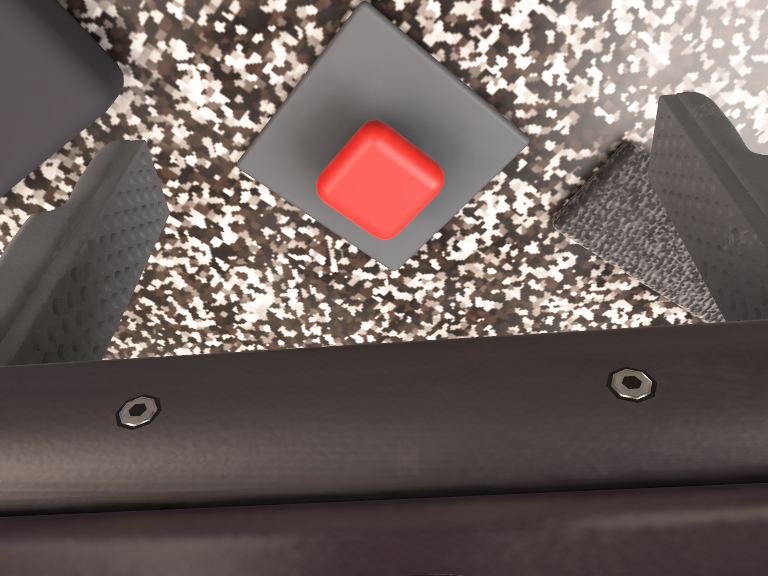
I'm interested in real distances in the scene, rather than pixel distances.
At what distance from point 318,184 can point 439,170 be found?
53 millimetres

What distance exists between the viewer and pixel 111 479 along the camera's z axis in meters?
0.068

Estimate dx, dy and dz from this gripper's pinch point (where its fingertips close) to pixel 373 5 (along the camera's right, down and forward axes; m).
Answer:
(-0.008, -0.089, 0.139)

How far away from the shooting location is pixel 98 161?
0.151m

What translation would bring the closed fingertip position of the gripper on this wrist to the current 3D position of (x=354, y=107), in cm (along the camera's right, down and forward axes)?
(-1.7, -5.2, 16.1)

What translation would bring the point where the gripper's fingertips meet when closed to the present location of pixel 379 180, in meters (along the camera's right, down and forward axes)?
(-0.005, -0.016, 0.145)

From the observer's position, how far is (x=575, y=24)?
0.304 meters

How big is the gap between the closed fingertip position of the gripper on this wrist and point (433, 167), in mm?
149

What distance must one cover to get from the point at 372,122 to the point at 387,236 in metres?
0.053

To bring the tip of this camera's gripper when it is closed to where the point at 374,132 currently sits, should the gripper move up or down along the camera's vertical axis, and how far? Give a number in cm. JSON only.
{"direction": "up", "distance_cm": 3.5}

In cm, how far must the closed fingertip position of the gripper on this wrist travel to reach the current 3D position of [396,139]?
14.2

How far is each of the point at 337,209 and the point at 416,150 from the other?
44 mm

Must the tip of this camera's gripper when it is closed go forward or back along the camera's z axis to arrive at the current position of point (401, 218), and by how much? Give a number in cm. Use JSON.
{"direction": "forward", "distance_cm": 15.7}

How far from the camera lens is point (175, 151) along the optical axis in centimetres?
34.3

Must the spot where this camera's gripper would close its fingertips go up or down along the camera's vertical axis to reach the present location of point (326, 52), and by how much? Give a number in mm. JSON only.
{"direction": "up", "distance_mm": 72}

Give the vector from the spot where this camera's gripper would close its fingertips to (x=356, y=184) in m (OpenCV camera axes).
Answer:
(-0.015, -0.015, 0.146)

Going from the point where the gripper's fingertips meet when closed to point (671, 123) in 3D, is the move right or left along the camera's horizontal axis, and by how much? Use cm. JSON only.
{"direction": "right", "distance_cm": 5.4}

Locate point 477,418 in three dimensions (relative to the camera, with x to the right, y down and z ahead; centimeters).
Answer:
(0.9, 1.3, 7.0)

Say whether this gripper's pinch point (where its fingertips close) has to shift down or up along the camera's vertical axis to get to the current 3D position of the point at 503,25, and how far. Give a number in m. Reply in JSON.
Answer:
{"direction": "up", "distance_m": 0.082}

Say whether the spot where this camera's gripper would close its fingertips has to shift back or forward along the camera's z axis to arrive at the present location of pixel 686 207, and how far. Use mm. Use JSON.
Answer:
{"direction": "back", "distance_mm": 24}
